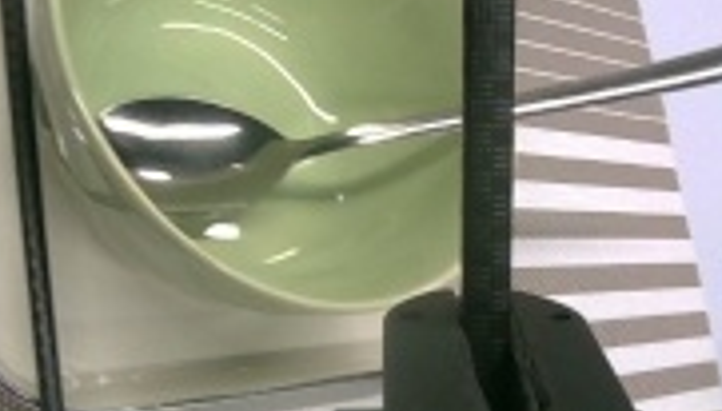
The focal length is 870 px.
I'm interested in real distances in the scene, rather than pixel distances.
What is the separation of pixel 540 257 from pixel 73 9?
192mm

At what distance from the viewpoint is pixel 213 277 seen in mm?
175

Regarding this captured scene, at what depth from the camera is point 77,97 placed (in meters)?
0.17

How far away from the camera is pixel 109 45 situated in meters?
0.23

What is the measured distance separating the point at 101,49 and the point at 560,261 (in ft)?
0.62

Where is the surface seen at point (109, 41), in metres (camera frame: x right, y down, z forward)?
(-0.064, -0.041, 0.231)

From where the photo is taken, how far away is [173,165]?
211 millimetres

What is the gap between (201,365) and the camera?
0.23 meters

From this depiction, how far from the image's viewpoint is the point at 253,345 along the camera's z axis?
24.2 cm

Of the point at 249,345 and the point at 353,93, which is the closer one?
the point at 249,345

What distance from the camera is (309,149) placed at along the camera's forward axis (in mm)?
234

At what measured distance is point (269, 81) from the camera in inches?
10.25

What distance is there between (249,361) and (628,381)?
0.567 ft

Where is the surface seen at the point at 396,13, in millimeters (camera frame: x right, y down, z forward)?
(10, -53, 252)

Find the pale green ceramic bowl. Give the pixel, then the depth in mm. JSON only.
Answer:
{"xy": [225, 53], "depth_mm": 254}

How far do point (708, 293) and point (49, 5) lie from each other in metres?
0.32

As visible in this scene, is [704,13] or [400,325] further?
[704,13]

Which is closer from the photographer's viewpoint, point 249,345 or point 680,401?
point 249,345
